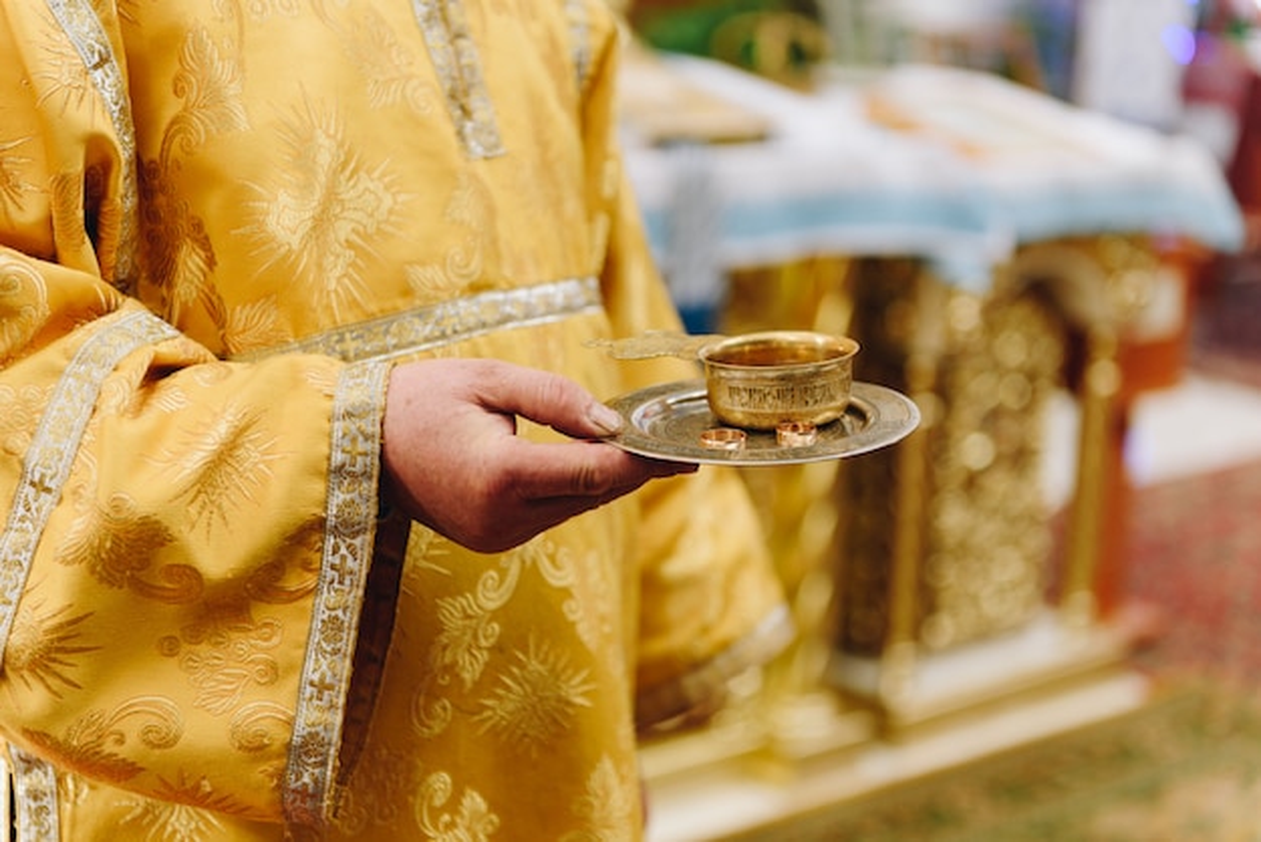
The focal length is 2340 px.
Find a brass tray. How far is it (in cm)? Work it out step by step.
Location: (689, 417)
Endpoints: (613, 438), (915, 426)
Apparent size = √((915 − 613)² + (438 − 426)²) = 302 px
Real size ≈ 16.5 cm
Depth = focal length × real size / apparent size = 2340 × 16.5 / 302 = 127.8 cm
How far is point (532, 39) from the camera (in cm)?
155.0
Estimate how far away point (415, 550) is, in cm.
142.7
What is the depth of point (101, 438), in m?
1.302
